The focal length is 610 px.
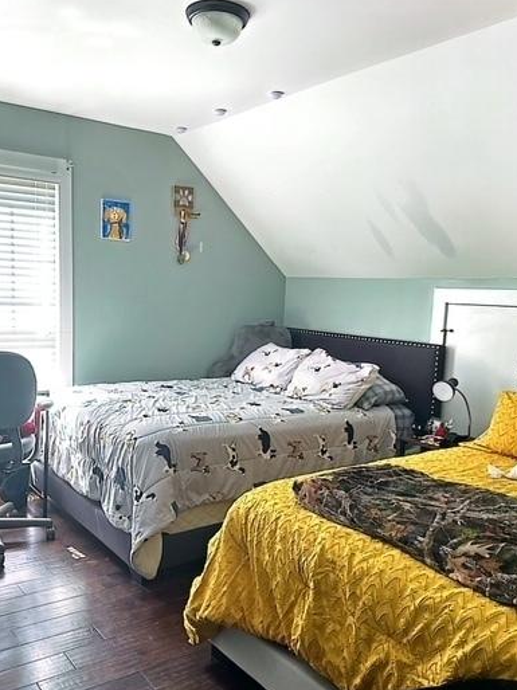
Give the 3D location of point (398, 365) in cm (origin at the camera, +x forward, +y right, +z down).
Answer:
(410, 93, 14)

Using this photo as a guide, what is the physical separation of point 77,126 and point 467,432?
10.3 feet

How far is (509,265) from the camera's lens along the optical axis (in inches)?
138

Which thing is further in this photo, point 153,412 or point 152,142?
point 152,142

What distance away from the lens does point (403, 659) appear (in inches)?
58.0

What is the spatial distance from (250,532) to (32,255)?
2.67 m

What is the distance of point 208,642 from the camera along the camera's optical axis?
223 cm

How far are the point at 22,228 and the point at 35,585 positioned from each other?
223 cm

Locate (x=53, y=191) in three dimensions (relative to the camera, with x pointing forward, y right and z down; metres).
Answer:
(3.93, -1.33, -1.00)

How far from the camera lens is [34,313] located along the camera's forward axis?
3912mm

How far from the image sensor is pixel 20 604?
8.13 ft

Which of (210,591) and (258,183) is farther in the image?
(258,183)

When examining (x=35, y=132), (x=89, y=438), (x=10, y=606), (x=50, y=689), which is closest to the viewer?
(x=50, y=689)

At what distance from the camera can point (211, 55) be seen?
113 inches

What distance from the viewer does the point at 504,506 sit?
194 cm

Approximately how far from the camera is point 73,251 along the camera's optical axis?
402 centimetres

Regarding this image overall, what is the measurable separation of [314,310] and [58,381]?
2.03 metres

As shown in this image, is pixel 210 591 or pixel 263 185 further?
pixel 263 185

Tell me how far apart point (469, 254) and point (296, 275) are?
1.67m

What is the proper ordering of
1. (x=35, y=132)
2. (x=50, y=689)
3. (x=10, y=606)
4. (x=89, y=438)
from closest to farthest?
(x=50, y=689) < (x=10, y=606) < (x=89, y=438) < (x=35, y=132)

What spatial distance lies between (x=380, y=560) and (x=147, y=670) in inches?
40.2

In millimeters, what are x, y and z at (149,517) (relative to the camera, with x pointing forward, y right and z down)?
(2625, -479, 759)

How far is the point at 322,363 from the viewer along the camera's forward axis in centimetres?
410
